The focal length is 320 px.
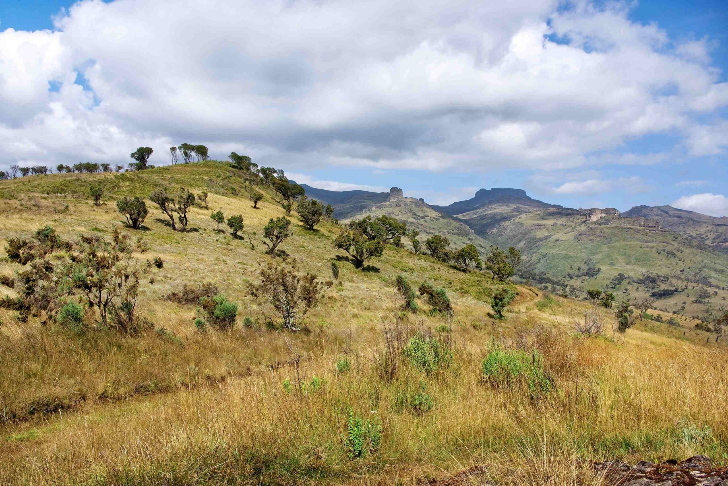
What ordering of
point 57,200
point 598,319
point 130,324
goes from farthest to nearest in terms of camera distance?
point 57,200 > point 598,319 > point 130,324

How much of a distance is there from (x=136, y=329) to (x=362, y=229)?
6458cm

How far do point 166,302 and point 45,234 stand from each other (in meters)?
17.5

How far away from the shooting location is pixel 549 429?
334 cm

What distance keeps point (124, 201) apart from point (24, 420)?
46.8m

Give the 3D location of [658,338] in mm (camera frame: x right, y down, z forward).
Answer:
(30975, 10021, 33906)

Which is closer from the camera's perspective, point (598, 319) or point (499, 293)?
point (598, 319)

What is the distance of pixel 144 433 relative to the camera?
311 centimetres

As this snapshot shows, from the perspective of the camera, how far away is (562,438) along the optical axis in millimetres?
2982

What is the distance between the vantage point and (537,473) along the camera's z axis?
7.85 feet

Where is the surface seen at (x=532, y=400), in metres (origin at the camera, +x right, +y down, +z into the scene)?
(2.19, 2.05, 4.20)

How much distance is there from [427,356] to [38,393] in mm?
5750

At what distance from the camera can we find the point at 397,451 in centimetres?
327

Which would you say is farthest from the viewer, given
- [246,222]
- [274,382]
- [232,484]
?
[246,222]

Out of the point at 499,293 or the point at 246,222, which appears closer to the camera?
the point at 499,293

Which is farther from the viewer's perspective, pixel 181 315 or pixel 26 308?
pixel 181 315

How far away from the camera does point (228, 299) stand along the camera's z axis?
21250mm

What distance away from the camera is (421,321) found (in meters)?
6.56

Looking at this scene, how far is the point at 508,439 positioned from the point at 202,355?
19.7ft

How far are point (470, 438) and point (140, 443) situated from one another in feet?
10.4

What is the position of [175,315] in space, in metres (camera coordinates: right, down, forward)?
(-7.13, 2.74, 12.20)

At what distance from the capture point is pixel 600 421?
3.54 metres

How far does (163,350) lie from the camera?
6.52 meters
